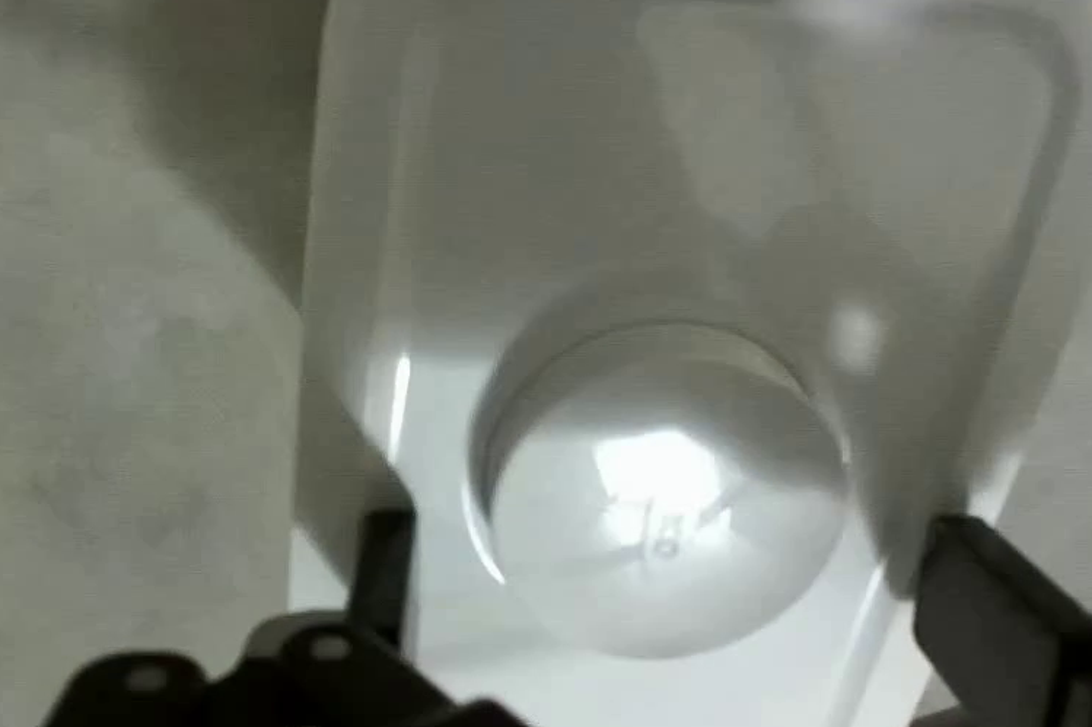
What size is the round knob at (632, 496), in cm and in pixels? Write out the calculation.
Physical span: about 5.1 cm
Endpoints: (489, 523), (842, 457)
Span in the image = sqrt((842 - 489)^2 + (523 - 457)^2) = 359 px
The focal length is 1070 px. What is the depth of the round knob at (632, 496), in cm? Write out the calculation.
Depth = focal length * physical span / span in the image = 1070 * 5.1 / 359 = 15.2 cm
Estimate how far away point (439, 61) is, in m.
0.138
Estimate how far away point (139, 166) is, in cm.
29.1
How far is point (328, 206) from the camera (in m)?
0.147
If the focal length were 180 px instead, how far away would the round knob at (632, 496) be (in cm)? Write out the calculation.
Depth = focal length * physical span / span in the image = 180 * 5.1 / 359 = 2.6 cm
